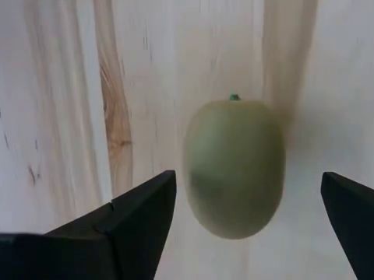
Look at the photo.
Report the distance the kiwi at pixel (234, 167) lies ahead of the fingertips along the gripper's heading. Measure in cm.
The along-axis distance from the fingertips to the kiwi at pixel (234, 167) works out to 0.9 cm.
